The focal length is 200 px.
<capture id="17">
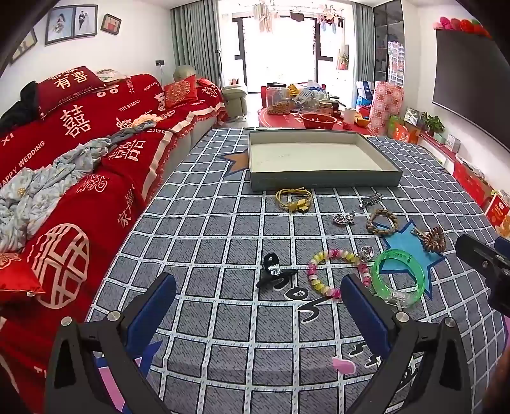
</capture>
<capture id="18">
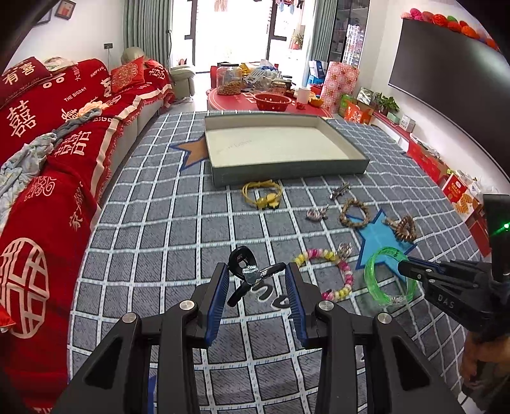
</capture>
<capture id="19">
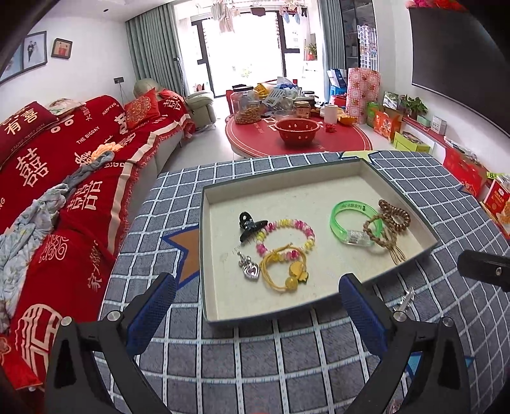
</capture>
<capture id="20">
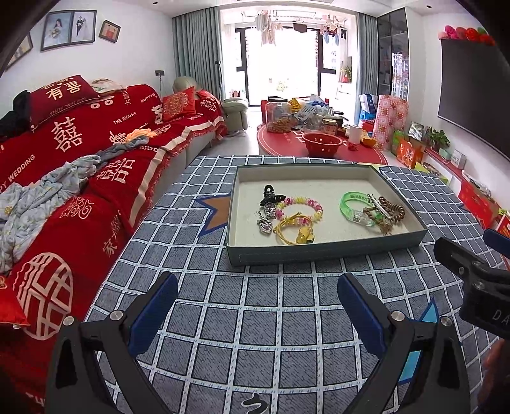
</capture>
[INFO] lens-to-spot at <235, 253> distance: 0.215 metres
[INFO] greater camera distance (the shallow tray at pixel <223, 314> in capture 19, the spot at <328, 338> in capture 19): The shallow tray at pixel <223, 314> in capture 19
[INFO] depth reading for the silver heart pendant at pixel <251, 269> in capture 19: 0.216 metres
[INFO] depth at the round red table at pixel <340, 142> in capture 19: 0.723 metres
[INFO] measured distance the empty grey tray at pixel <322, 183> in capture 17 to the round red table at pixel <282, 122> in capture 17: 0.862 metres
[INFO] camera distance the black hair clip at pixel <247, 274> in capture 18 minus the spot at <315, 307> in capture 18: 0.042 metres
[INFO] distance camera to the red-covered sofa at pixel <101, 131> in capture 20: 1.012 metres
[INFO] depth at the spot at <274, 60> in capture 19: 3.343 metres
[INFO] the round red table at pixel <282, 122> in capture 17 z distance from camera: 1.015 metres
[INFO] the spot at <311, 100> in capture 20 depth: 1.233 metres
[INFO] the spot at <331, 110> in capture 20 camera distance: 1.209 metres
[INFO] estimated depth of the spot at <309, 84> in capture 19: 3.407 metres
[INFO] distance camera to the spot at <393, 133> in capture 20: 1.937 metres
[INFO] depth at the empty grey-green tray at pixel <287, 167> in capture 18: 0.282 metres
